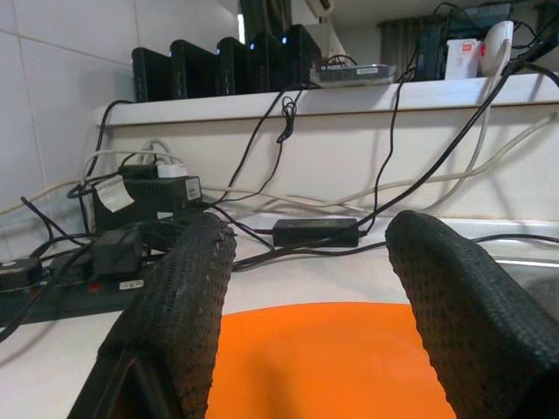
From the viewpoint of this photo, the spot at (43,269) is 402 mm away.
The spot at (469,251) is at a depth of 70 mm.
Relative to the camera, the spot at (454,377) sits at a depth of 69 mm.
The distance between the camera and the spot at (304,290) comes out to 409 mm.
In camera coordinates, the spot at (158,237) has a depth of 480 mm.
